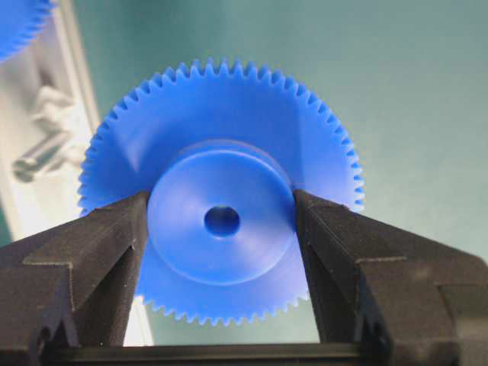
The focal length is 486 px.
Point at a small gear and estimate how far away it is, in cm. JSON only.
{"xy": [222, 221], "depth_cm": 16.6}
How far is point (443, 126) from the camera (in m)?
0.300
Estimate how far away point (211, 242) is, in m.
0.162
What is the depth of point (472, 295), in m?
0.086
